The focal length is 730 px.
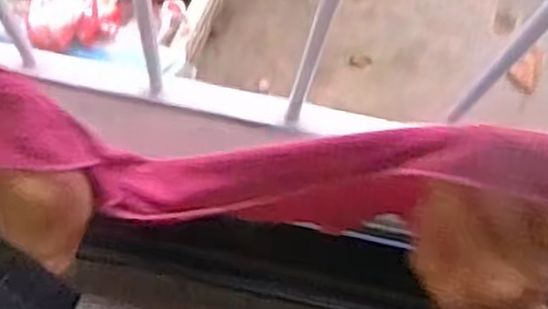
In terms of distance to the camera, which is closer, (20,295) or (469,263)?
(469,263)

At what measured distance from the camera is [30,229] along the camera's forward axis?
0.434 metres

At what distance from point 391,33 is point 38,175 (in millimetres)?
1328

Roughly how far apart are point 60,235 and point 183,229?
19.3cm

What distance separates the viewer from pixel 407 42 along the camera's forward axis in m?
1.669

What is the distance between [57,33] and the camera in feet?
4.153

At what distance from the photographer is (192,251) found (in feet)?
2.087

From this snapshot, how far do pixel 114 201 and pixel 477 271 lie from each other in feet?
0.744

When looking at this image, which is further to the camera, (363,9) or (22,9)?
(363,9)

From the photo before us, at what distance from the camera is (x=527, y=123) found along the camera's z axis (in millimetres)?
1716

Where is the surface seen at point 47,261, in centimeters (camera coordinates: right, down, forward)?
(-14.2, 6.8, 44.9)

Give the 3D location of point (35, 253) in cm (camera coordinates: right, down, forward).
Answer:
(-14.9, 6.2, 44.3)

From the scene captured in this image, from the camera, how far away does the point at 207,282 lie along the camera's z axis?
0.638 m

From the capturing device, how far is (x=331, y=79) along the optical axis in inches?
61.81

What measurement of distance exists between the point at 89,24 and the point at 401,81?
26.72 inches

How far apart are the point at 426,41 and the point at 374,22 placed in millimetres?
126

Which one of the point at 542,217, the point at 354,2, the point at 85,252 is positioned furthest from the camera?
the point at 354,2

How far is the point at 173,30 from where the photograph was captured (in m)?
1.394

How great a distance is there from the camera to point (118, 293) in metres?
0.614

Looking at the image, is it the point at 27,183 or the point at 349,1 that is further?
the point at 349,1

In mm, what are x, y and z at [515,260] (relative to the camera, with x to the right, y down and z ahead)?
(122, 54, 387)

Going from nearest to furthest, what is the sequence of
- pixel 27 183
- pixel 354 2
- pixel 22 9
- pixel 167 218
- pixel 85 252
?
pixel 27 183
pixel 167 218
pixel 85 252
pixel 22 9
pixel 354 2

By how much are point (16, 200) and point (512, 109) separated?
1473 millimetres
